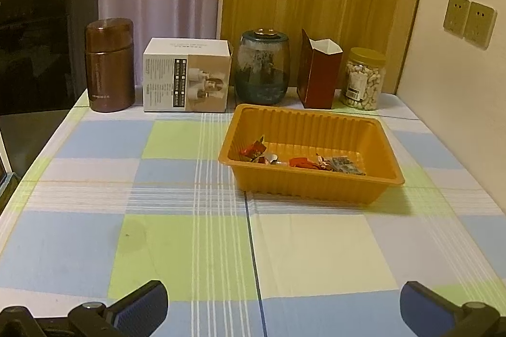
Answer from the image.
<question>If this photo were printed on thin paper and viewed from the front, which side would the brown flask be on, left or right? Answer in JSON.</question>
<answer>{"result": "left"}</answer>
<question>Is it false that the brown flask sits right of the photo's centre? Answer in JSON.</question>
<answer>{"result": "yes"}</answer>
